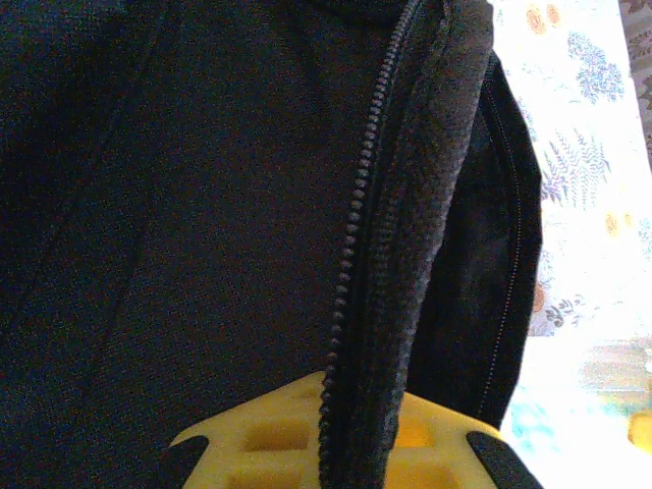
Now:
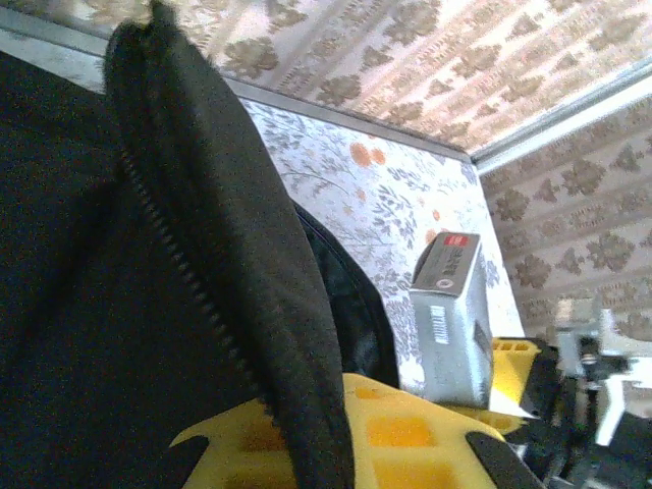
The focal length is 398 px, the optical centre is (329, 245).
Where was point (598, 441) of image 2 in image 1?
out of view
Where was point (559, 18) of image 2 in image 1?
out of view
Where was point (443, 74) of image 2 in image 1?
out of view
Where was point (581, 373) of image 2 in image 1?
out of view
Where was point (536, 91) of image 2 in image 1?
out of view
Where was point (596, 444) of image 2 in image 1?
out of view
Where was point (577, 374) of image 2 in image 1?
out of view
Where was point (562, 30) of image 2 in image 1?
out of view
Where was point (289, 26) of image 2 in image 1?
out of view
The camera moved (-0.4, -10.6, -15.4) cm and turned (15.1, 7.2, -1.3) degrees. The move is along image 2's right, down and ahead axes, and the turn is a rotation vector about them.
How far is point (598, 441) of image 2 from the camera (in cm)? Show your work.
Same point in image 1: out of view, so can't triangulate
Depth by eye ≈ 25.2 cm
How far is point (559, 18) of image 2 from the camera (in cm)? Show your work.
Same point in image 1: out of view, so can't triangulate
Depth by eye ≈ 50.2 cm
